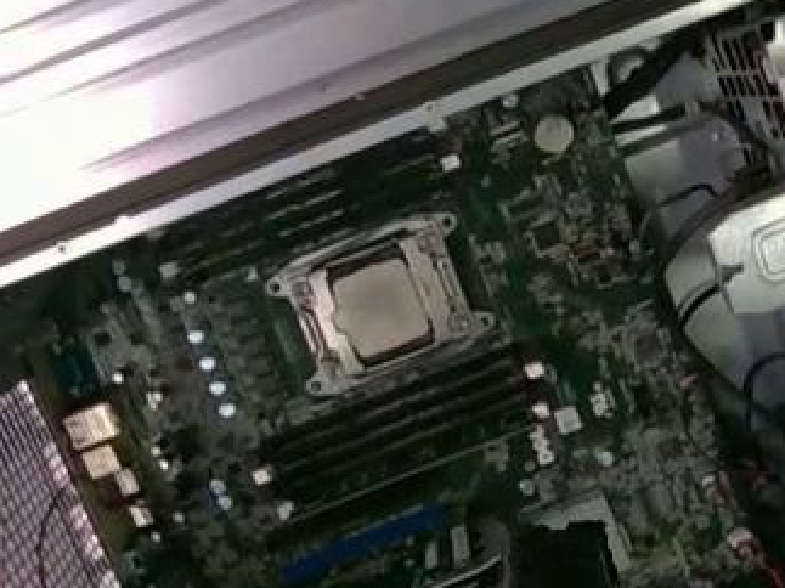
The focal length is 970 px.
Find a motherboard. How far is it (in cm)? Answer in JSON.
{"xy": [411, 351], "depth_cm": 49.9}
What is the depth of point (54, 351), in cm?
48.1
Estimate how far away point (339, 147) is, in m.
0.34
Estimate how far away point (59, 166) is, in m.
0.50
